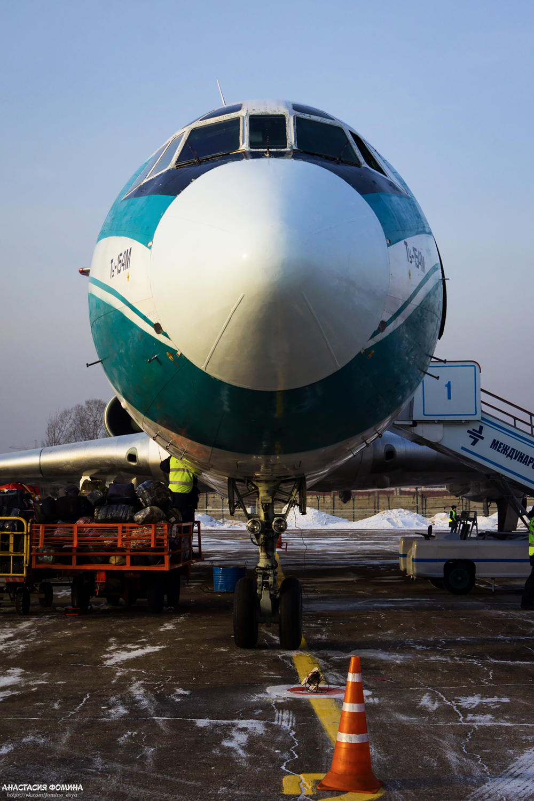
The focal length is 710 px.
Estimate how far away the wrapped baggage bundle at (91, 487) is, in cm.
1097.7
